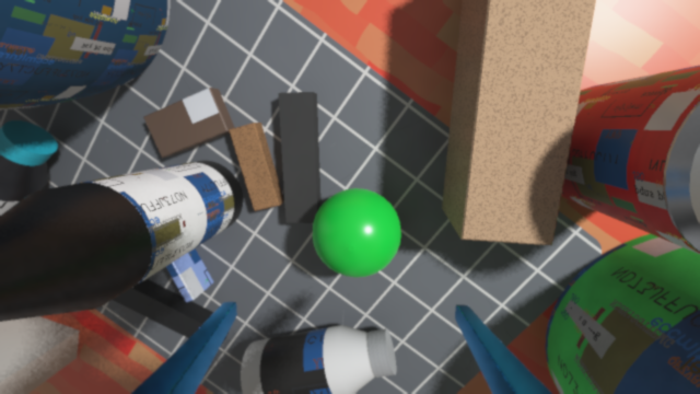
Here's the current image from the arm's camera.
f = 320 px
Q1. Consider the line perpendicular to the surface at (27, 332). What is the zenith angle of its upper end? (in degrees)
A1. Roughly 90 degrees

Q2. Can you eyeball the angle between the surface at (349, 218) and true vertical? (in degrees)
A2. Roughly 55 degrees

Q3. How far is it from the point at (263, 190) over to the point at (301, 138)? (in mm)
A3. Roughly 46 mm

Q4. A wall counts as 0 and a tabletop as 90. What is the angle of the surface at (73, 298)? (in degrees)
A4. Roughly 24 degrees

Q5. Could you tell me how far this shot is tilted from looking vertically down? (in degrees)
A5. Roughly 14 degrees

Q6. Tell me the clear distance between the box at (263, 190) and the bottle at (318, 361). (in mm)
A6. Roughly 98 mm

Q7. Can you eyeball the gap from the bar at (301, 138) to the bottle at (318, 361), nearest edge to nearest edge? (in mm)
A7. Roughly 79 mm

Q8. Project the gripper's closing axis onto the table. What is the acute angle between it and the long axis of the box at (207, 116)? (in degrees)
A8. Roughly 21 degrees

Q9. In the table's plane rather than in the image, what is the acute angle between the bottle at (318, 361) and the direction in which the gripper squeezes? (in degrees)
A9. Roughly 17 degrees

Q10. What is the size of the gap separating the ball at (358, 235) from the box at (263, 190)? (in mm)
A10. Roughly 32 mm

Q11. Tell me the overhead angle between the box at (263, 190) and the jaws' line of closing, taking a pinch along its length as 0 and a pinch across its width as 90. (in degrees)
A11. Roughly 75 degrees

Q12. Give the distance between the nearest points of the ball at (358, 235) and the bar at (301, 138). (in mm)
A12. Roughly 5 mm

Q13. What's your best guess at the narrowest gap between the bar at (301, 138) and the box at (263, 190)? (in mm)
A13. Roughly 4 mm

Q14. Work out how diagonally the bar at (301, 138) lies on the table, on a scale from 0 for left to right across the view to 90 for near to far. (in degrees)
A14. Roughly 89 degrees

